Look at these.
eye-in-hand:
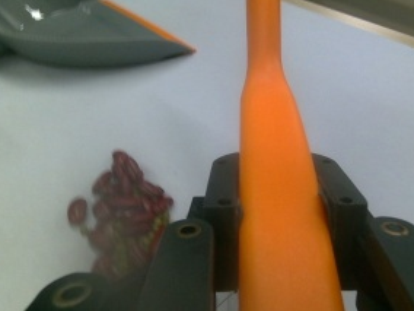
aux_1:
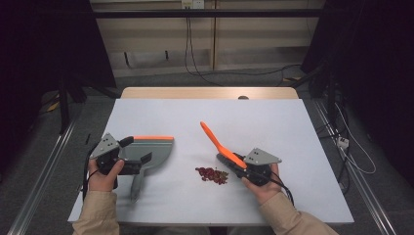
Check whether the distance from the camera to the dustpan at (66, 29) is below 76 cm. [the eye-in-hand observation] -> yes
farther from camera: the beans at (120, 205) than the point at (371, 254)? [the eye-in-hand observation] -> yes
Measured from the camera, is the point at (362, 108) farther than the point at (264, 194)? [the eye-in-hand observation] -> yes
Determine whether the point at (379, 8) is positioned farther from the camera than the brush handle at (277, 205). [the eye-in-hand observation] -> yes
